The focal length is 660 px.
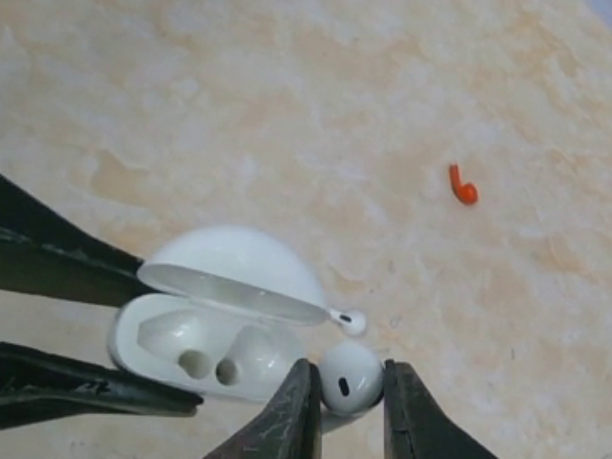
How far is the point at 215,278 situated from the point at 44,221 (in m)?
0.038

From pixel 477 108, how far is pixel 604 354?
21.4 cm

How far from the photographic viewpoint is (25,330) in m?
0.350

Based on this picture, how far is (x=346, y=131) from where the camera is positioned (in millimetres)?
465

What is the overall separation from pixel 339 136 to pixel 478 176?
11.3 centimetres

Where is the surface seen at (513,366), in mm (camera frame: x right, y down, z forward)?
(143, 94, 436)

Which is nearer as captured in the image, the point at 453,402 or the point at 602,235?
the point at 453,402

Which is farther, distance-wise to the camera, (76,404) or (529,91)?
(529,91)

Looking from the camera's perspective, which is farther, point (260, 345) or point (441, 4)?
point (441, 4)

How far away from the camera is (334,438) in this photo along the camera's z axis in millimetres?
378

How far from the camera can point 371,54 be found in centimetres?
50.0

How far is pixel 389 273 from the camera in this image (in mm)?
432

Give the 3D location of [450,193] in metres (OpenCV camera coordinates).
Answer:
(0.105, -0.026, 0.474)

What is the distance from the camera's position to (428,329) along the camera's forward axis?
0.426m

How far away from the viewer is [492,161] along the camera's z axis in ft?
1.639

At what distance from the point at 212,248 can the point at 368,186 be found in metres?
0.309

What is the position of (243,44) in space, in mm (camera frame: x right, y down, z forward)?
(-41, -125, 465)

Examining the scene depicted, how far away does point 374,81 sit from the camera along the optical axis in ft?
1.609

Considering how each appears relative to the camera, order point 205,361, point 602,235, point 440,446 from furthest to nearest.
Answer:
point 602,235 → point 205,361 → point 440,446

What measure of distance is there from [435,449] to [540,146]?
0.478m

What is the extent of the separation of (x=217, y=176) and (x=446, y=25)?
0.246 metres

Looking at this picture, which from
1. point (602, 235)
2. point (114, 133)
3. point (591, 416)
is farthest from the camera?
point (602, 235)

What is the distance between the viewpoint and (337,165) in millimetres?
452
